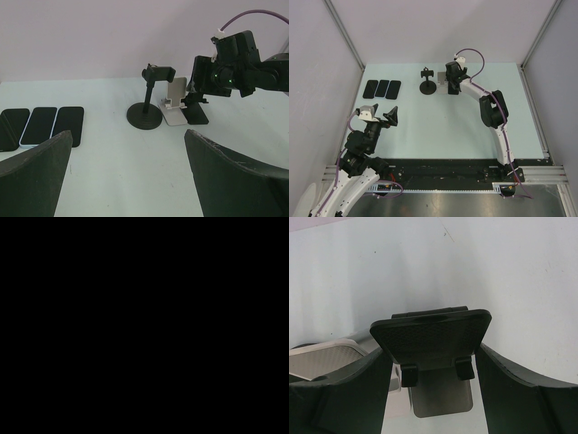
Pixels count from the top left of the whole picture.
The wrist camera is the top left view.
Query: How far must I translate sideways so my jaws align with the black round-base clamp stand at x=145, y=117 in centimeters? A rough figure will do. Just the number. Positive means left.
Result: -4
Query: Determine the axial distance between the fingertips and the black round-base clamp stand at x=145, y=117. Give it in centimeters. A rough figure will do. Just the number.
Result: 27
